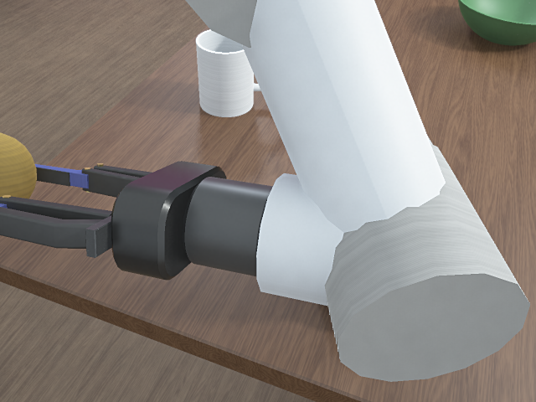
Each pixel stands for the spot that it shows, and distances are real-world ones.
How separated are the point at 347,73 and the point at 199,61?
0.418 metres

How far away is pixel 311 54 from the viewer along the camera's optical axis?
22.2 centimetres

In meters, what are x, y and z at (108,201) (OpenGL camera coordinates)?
(-0.166, 0.000, -0.518)

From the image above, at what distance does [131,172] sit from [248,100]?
0.312 m

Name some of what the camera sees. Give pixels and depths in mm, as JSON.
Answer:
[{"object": "mug", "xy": [224, 76], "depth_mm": 602}]

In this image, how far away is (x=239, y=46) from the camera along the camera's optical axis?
64.4cm

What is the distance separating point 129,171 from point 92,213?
9.2 centimetres

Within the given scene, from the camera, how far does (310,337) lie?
0.409 meters

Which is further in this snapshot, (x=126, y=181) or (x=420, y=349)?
(x=126, y=181)

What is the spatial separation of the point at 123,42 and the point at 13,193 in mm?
1980

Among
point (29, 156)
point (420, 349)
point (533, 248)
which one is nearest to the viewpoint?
point (420, 349)

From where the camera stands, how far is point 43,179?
14.27 inches

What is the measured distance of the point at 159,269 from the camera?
261mm

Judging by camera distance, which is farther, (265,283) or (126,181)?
(126,181)

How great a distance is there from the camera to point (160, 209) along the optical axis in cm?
25.3

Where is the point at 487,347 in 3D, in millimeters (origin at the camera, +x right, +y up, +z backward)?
(108, -72, -245)

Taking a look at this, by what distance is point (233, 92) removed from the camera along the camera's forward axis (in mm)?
619

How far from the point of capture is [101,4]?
2415 millimetres
